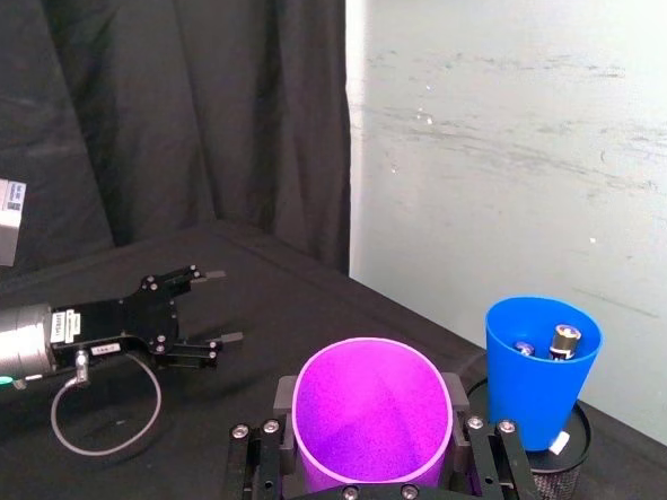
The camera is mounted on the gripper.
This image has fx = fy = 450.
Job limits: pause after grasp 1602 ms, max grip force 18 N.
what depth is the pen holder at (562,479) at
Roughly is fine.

roughly 271 mm

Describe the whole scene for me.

A gripper at the bottom of the view is holding a purple cup above a black-covered table. To the right, a blue cup with batteries in it sits in a black mesh holder, and another black gripper on a silver arm reaches in from the left. Behind them are a dark curtain and a scuffed pale wall.

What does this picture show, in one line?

A robot workspace with two grippers, one of them holding a cup, and a second cup with batteries in it off to the right.

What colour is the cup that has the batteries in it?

It's blue.

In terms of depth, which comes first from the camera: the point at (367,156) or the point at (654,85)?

the point at (654,85)

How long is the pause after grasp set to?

1602 ms

